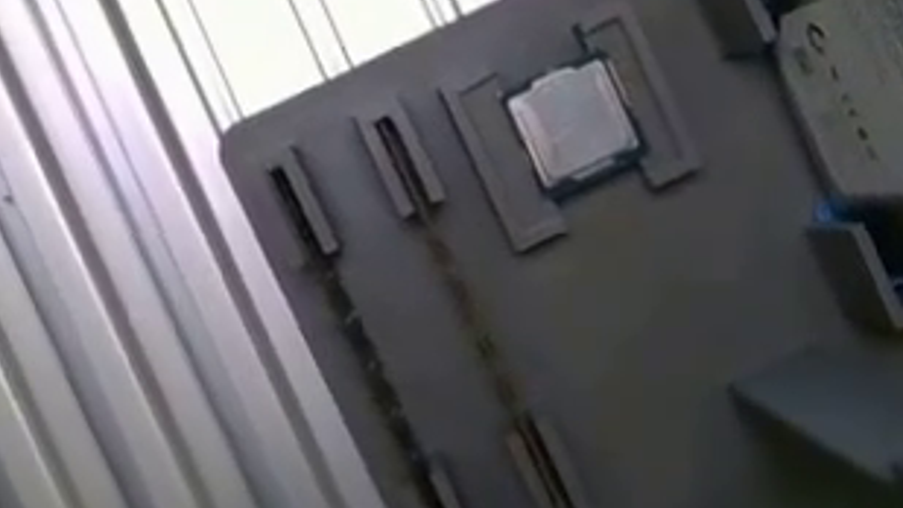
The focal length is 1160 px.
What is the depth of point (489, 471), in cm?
37.1
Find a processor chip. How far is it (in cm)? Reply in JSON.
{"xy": [574, 121], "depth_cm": 35.7}
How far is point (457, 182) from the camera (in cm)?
36.8
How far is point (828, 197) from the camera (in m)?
0.37
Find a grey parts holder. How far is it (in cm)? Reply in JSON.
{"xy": [533, 345], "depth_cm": 37.0}
